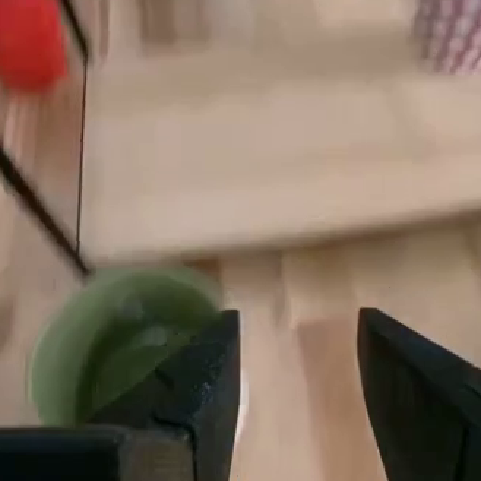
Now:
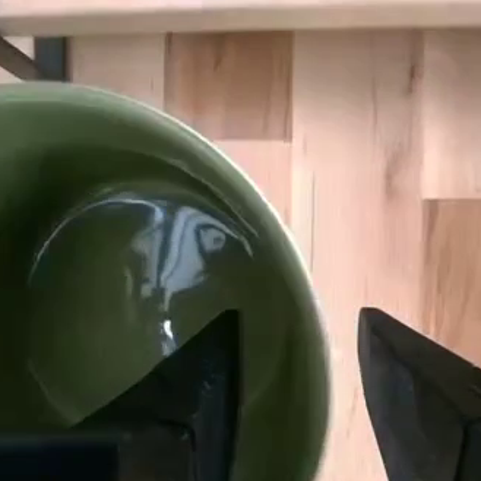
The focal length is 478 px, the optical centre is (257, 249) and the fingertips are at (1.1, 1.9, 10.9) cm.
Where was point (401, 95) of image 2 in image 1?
[275, 281]
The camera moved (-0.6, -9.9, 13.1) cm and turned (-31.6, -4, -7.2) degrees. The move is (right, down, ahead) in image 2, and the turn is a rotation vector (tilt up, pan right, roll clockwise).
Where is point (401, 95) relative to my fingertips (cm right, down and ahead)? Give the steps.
Match in image 1: (275, 281)
Lens distortion: small
Corrected for the turn = (275, 281) rotated by (31.6, 4, 7.2) degrees = (328, 2)
Parallax in y = 2 - 95 = -93 px
Pixels from centre = 2 - 249 = -247 px
Depth = (focal length * move down - pixels from centre * move ahead) / parallax = (478 * (-9.9) - (-247) * 13.1) / (-93) = (-4732.2 - (-3235.7)) / (-93) = -1496.5 / (-93) = 16.1 cm
Right of the camera = (x - centre x) * depth / focal length = (401 - 257) * 16.1 / 478 = 4.9 cm
Down from the camera = (y - centre y) * depth / focal length = (95 - 249) * 16.1 / 478 = -5.2 cm
From the fingertips = (right, down, depth) - fingertips = (4.9, -5.2, 16.1) - (1.1, 1.9, 10.9) = (3.8, -7.1, 5.2) cm
Would the fingertips close on that exact spot? no
